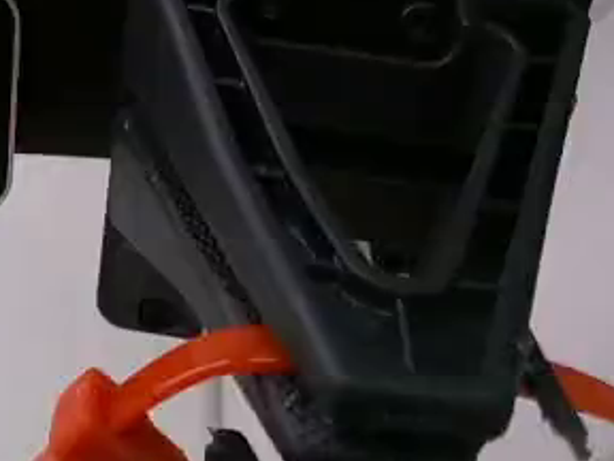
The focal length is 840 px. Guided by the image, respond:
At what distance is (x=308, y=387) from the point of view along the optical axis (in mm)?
70

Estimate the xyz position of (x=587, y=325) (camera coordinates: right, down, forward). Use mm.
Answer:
(203, 68, 644)

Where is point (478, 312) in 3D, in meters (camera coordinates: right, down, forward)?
(0.015, 0.007, 0.077)

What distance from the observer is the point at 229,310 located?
87 millimetres

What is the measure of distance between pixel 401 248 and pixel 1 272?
2.448ft

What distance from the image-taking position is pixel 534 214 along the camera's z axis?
0.297ft

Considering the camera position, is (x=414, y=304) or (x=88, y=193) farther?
(x=88, y=193)

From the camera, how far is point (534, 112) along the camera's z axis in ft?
0.350

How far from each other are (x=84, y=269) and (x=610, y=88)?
1.900ft

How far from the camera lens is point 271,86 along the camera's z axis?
0.113 m

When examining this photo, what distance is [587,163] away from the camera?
77.9cm

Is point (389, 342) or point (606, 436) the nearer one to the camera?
point (389, 342)

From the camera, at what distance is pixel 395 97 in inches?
4.56

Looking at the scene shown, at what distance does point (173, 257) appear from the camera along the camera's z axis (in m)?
0.107

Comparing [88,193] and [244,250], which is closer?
[244,250]

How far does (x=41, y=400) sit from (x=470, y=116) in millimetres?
670

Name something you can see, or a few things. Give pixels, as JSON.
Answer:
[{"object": "cable tie", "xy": [97, 430]}]

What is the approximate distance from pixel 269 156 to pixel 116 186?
50 mm
